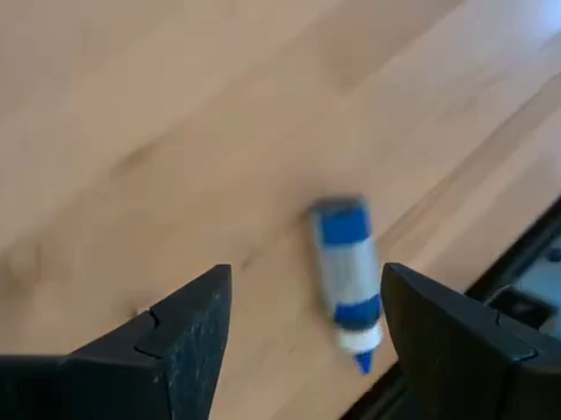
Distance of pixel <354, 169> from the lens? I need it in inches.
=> approx. 10.0 in
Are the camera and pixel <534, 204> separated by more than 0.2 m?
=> yes
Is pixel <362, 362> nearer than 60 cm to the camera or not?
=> yes
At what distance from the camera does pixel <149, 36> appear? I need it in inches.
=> approx. 7.6 in
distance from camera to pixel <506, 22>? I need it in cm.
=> approx. 29.0 cm
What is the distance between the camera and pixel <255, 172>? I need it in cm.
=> approx. 22.7 cm
